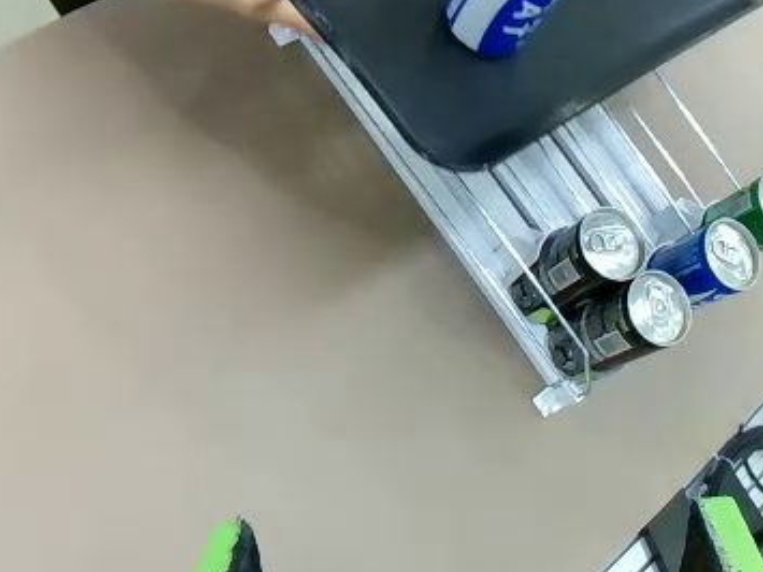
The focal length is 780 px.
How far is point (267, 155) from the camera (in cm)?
57.2
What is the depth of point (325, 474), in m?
0.528
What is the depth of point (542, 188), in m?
0.635
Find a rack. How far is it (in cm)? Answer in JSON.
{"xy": [493, 216], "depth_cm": 61.4}
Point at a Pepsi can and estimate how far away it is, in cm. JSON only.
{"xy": [712, 261], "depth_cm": 50.2}
